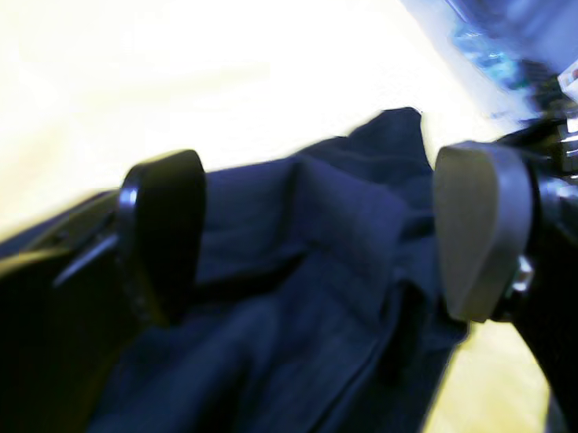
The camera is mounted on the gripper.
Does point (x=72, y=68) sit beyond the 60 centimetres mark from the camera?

No

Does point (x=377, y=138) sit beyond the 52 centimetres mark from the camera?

No

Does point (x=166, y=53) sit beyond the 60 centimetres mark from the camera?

No

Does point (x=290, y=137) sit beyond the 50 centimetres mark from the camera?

No

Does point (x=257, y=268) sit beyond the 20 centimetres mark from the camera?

Yes

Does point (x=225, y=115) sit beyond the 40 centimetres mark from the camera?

No

